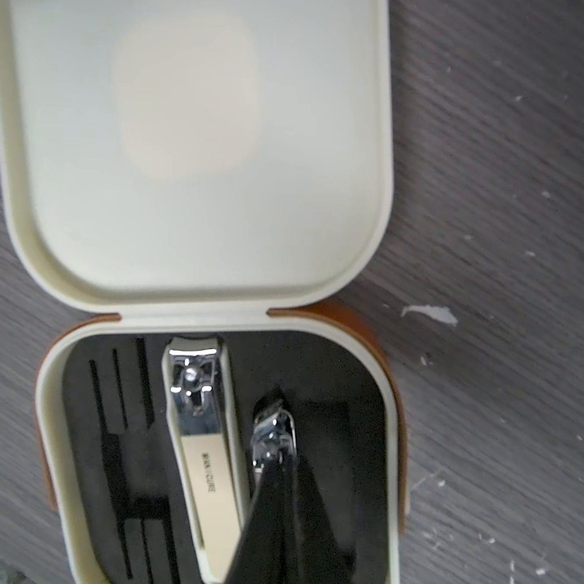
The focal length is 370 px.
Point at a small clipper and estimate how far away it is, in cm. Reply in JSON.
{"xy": [191, 357], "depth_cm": 10.3}
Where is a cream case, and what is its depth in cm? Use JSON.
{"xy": [191, 80], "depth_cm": 10.1}
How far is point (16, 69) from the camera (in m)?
0.107
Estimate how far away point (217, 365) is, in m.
0.103
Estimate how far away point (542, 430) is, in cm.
11.2
